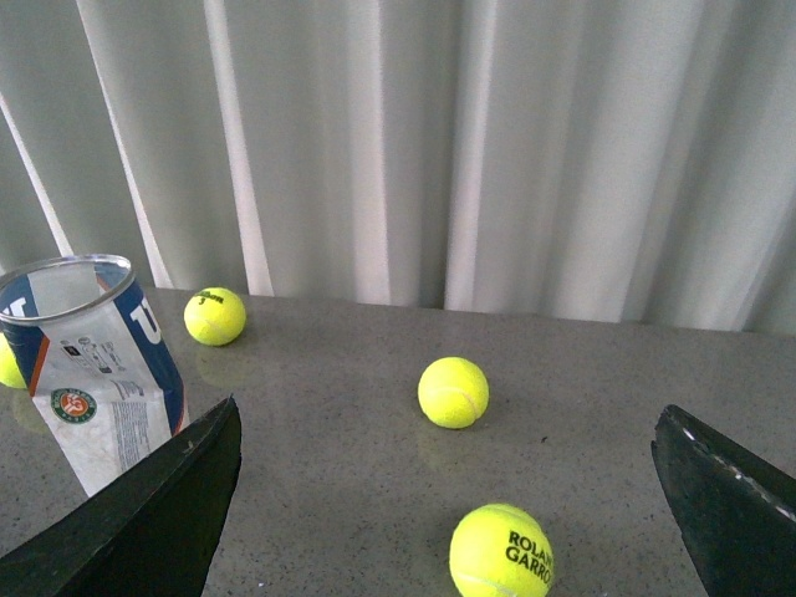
Does the end effector need a leftward or rightward shift to align with the can at (78, 323)? Answer in JSON. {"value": "left"}
With 30 cm more along my pointing direction, would I still be short of the can at (78, 323)? Answer in JSON. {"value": false}
